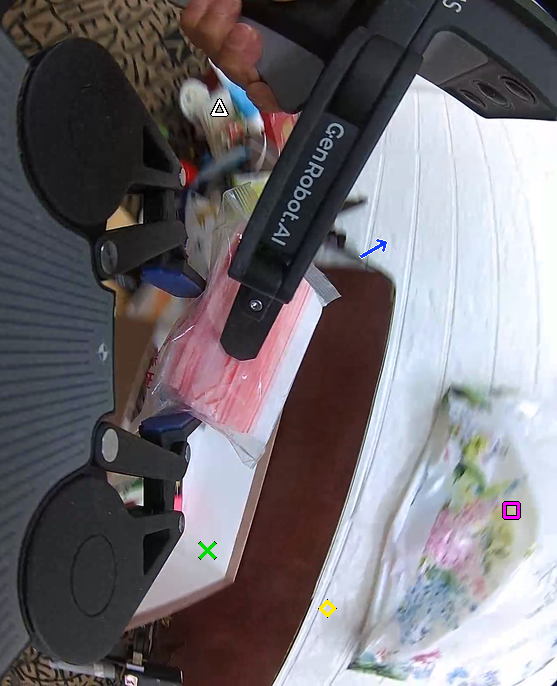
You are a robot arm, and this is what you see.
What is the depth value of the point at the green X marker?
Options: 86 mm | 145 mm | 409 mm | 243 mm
409 mm

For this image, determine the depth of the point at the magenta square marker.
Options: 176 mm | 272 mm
272 mm

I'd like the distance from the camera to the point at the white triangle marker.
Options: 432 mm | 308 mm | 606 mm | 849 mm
308 mm

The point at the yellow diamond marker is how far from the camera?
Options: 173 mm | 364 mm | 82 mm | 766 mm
364 mm

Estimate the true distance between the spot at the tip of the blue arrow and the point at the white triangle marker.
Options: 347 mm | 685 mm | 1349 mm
347 mm

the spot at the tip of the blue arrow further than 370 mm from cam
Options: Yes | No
Yes

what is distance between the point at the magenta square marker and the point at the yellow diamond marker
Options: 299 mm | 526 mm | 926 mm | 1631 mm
299 mm

